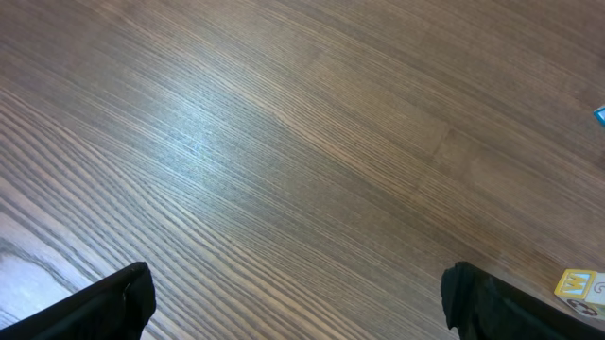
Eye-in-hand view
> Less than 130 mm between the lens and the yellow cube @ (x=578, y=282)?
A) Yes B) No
B)
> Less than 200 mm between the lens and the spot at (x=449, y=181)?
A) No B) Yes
A)
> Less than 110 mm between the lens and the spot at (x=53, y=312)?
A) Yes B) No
A)
